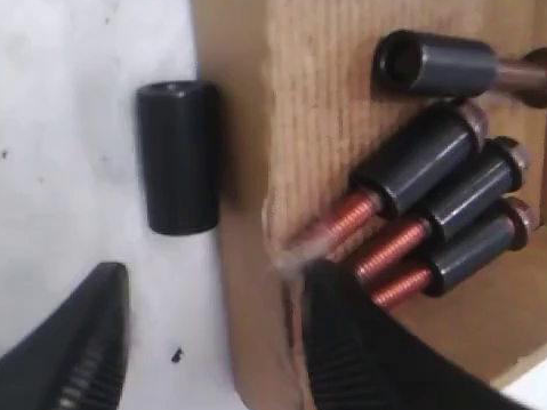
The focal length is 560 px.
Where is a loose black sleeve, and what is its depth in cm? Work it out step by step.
Location: (178, 157)
Edges: (177, 82), (186, 234)
Apparent size = √((186 − 177)² + (234 − 82)²) = 152 px
Real size ≈ 3.7 cm
Depth = focal length × real size ÷ apparent size = 560 × 3.7 ÷ 152 = 13.6 cm
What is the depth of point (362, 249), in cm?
17.5
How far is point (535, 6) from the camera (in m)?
0.204
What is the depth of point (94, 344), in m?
0.089
